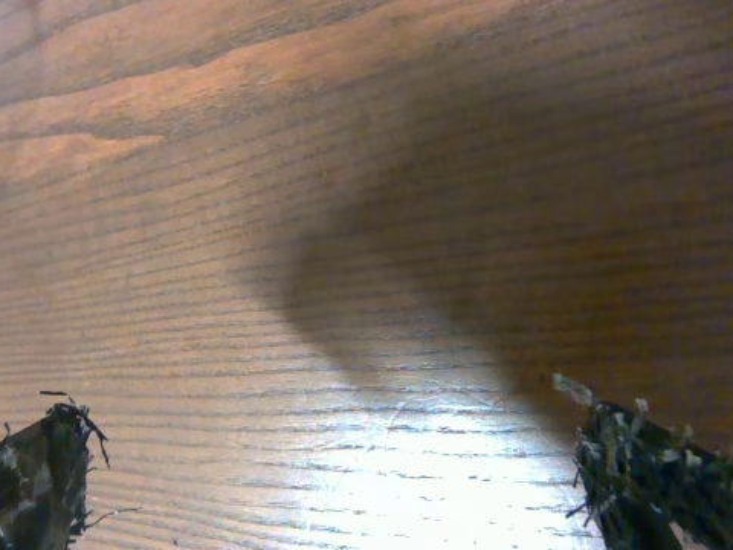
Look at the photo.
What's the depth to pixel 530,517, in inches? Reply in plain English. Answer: The photo places pixel 530,517 at a depth of 4.6 inches.
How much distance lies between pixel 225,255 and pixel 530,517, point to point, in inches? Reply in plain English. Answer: The estimated distance from pixel 530,517 to pixel 225,255 is 4.1 inches.
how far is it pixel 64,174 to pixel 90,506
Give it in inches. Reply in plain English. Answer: A string stretched from pixel 64,174 to pixel 90,506 would measure 4.7 inches.
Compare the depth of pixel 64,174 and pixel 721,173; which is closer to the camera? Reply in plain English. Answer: Out of pixel 64,174 and pixel 721,173, closest to the camera is pixel 721,173.
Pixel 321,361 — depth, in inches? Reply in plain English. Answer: From the viewpoint of this photo, pixel 321,361 is 5.3 inches away.
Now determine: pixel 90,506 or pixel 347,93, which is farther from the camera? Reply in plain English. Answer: In terms of distance to the camera, between pixel 90,506 and pixel 347,93 the larger belongs to pixel 90,506.
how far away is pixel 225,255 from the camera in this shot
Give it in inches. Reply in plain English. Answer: In camera coordinates, pixel 225,255 has a depth of 5.7 inches.
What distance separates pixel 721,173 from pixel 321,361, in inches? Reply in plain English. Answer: In the real scene, pixel 721,173 and pixel 321,361 are separated by 3.9 inches, point to point.
